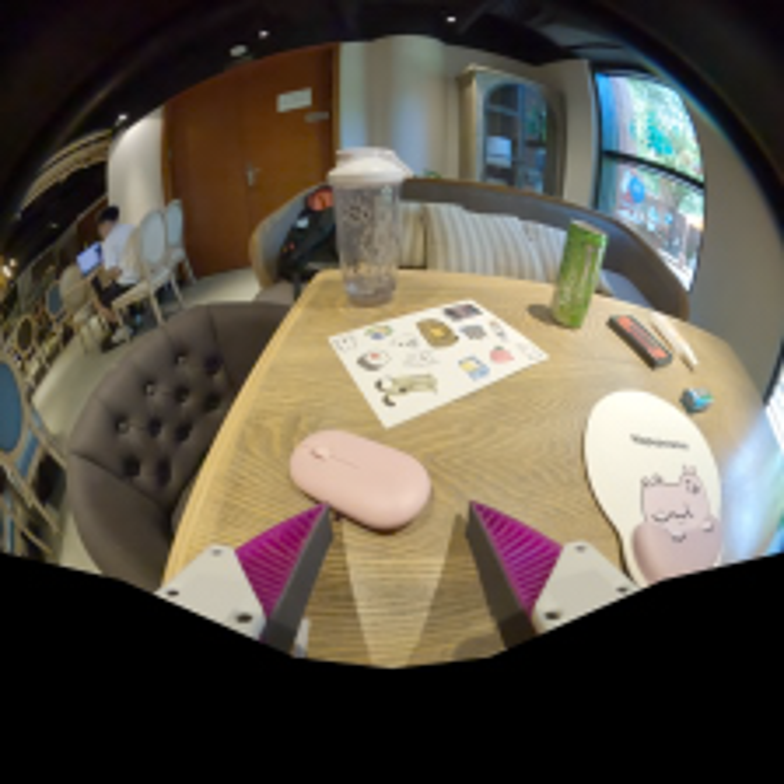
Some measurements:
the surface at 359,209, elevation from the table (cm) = 14
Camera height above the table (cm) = 20
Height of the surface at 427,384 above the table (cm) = 0
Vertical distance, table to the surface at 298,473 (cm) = 2
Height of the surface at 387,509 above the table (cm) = 3
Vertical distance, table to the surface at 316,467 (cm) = 2
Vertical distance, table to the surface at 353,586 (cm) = 0
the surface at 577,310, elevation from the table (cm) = 3
